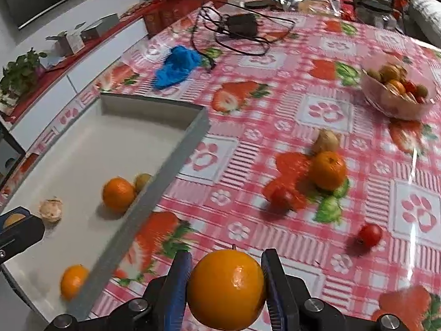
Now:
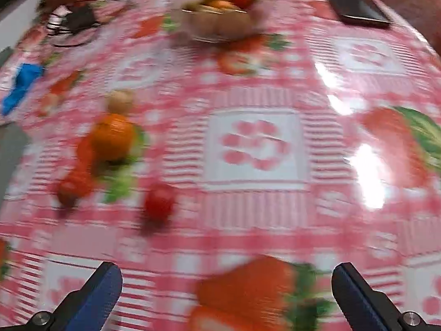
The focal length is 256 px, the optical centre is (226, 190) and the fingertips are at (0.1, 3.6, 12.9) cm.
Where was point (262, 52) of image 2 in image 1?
[420, 138]
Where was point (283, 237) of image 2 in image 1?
[429, 276]
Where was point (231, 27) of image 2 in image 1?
[406, 111]
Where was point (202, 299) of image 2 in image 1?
[382, 306]
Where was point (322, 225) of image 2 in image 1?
out of view
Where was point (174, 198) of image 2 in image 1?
[381, 236]
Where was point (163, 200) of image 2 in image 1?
[378, 235]
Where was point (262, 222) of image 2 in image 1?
[420, 265]
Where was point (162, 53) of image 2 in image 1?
[344, 105]
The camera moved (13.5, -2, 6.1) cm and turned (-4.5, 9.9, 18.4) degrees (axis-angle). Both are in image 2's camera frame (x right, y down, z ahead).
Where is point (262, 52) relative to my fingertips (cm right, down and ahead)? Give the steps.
Match in image 1: (420, 138)
Lens distortion: too large to triangulate
Depth ~ 23.0 cm
Right of the camera ~ 3.6 cm
Down from the camera ~ -14.0 cm
Offset = (right, down, depth) - fingertips = (3.6, -14.0, 23.0) - (0.1, 3.6, 12.9) = (3.5, -17.6, 10.1) cm
Between the fingers? no
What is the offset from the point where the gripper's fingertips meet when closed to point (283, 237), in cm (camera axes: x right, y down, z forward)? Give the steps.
Match in image 1: (429, 276)
Lens distortion: too large to triangulate
Depth ~ 14.5 cm
Right of the camera = (x - centre x) * depth / focal length = (283 - 226) * 14.5 / 256 = 3.2 cm
Down from the camera = (y - centre y) * depth / focal length = (237 - 190) * 14.5 / 256 = 2.7 cm
Offset = (right, down, depth) - fingertips = (3.2, 2.7, 14.5) - (0.1, 3.6, 12.9) = (3.1, -0.9, 1.6) cm
Between the fingers? no
